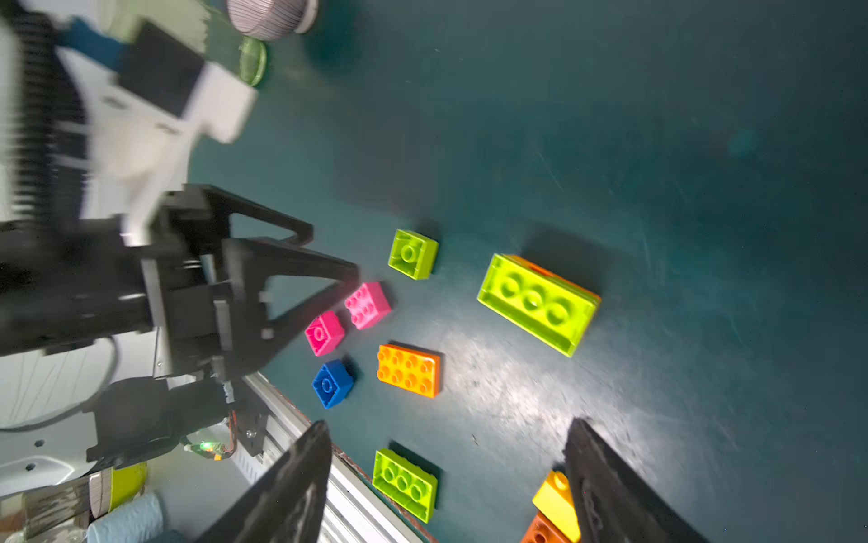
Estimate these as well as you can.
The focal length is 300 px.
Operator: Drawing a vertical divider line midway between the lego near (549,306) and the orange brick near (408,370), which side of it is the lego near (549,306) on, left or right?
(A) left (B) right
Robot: B
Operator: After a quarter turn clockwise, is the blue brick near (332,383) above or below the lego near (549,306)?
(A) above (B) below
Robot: A
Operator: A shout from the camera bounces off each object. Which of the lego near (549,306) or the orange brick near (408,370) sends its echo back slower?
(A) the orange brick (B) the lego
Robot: A
